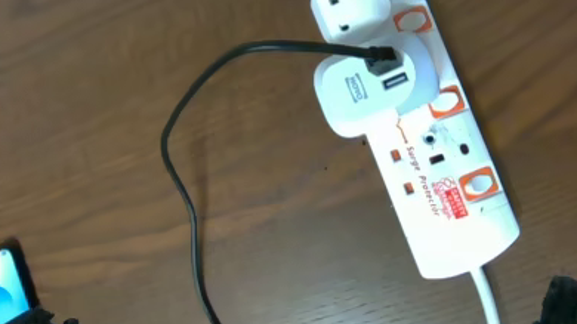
[INFO] the socket @ <434, 163> observed depth: 0.30m
[INFO] direct distance the socket @ <434, 163>–the white adapter @ <358, 96>: 0.07m
[INFO] distance between point <537, 142> and point <8, 204>: 0.43m
[INFO] closer one (the white adapter @ <358, 96>, point <27, 212>): the white adapter @ <358, 96>
[INFO] depth to point <324, 296>: 0.35m
[INFO] point <302, 142> depth: 0.35m
[INFO] depth reading for point <318, 86>: 0.29m
